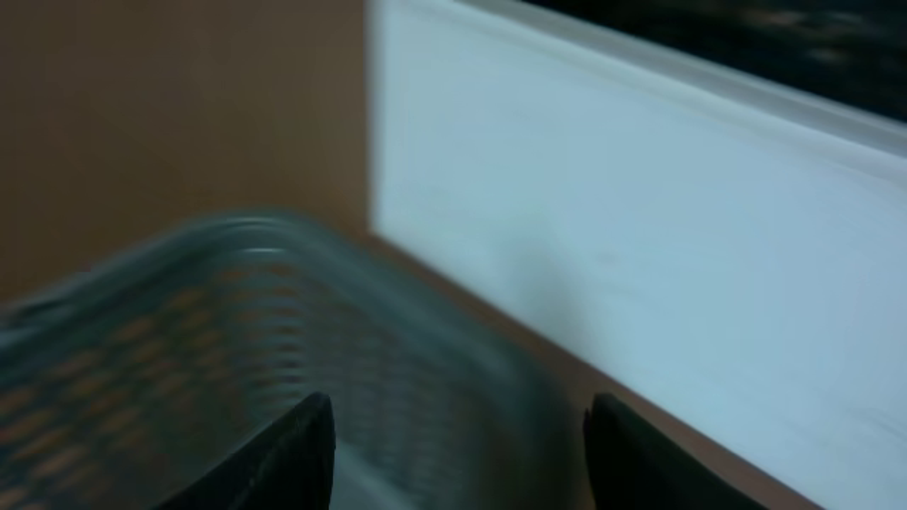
**How far off is the basket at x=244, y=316 from the hand's fingertips? Answer in a sentence.**
The gap from the gripper tips to the basket is around 32.7 cm.

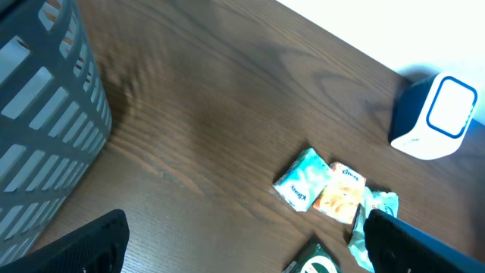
**How far off is the grey slatted basket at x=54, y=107 from the hand's fingertips? Answer in a sentence.**
The gap from the gripper tips to the grey slatted basket is around 14.5 cm.

